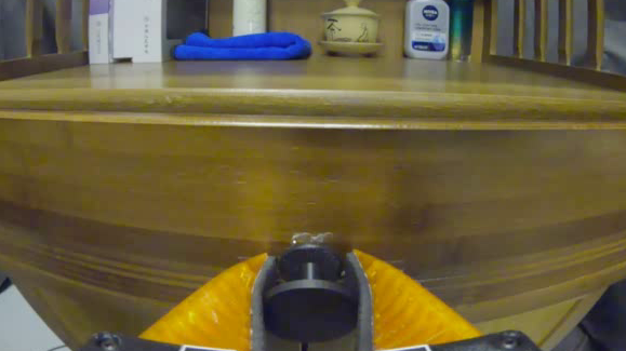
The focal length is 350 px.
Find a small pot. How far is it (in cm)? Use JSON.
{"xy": [347, 24], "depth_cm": 41.1}
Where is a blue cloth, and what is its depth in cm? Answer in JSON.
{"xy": [276, 45], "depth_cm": 35.9}
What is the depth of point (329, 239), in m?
0.15
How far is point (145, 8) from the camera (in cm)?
32.1
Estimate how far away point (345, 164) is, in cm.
14.4
